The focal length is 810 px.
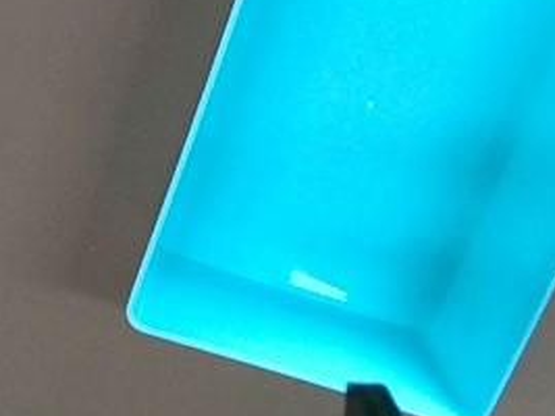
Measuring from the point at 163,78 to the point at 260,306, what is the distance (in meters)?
0.174

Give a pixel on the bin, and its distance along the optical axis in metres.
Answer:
(420, 136), 0.580 metres

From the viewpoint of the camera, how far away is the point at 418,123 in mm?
576

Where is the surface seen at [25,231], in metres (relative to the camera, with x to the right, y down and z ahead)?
(-0.185, 0.018, 0.580)

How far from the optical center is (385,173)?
23.16 inches

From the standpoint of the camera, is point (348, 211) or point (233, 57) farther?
point (348, 211)

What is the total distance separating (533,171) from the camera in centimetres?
56.0

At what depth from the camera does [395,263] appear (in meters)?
0.615

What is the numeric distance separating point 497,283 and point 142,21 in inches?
11.61

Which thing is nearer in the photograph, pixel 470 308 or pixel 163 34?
pixel 163 34

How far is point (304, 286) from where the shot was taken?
2.018 ft

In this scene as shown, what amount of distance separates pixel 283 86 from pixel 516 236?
182 mm

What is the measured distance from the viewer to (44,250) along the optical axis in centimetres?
58.7

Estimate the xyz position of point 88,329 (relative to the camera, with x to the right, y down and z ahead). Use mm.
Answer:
(-145, 92, 615)

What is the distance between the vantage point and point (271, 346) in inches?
20.92

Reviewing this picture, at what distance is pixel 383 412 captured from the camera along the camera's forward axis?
0.141m

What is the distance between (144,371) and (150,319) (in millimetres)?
143

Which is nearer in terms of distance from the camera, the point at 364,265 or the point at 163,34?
the point at 163,34
